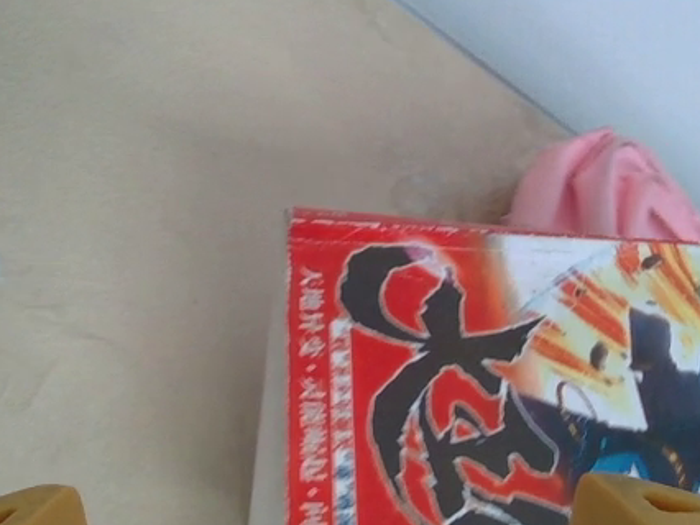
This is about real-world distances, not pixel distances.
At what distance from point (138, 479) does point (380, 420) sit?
95 millimetres

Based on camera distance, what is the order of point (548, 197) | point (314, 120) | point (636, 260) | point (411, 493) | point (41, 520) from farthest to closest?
1. point (548, 197)
2. point (314, 120)
3. point (636, 260)
4. point (411, 493)
5. point (41, 520)

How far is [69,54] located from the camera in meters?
0.253

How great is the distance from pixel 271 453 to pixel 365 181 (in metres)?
0.199

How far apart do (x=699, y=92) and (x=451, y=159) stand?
0.328 meters

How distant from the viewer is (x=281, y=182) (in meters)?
0.315

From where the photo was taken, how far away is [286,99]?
13.13 inches

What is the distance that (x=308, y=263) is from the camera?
0.676 ft

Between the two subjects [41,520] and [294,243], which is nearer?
[41,520]

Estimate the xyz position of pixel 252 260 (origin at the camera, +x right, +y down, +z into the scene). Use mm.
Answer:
(-44, -1, 288)

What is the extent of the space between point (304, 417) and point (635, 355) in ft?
0.376

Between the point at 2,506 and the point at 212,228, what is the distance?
20.3cm

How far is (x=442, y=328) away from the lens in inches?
8.27

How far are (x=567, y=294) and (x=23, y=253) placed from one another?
18.9cm

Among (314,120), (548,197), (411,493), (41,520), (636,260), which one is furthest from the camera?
(548,197)

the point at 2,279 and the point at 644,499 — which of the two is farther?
the point at 2,279

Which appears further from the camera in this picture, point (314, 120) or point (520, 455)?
point (314, 120)

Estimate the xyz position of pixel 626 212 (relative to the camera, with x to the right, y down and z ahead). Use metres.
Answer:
(0.178, -0.032, 0.424)

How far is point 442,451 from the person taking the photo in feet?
0.641

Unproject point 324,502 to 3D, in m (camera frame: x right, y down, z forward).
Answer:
(-0.007, 0.068, 0.181)

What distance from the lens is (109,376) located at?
8.97 inches

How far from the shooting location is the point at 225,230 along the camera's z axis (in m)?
0.283

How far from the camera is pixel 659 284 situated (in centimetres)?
23.3
